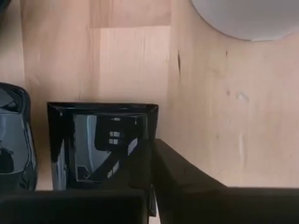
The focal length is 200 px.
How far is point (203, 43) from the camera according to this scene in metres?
0.110

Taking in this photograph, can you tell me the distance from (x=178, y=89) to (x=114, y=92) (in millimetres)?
37

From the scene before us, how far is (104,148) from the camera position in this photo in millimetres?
110

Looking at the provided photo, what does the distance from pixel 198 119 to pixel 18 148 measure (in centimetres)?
10.3

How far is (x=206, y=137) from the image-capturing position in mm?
117

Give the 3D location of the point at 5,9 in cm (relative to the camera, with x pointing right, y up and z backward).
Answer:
(-8.0, 5.7, -10.5)

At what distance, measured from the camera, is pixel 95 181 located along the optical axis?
11.3cm

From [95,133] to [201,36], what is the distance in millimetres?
77

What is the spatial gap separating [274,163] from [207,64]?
0.065m

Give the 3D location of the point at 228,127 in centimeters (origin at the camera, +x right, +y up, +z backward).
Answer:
(4.3, -0.8, -11.5)

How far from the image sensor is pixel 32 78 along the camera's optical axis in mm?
124

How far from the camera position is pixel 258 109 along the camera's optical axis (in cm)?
11.2

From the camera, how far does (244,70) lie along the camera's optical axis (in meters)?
0.110

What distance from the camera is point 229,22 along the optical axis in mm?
105
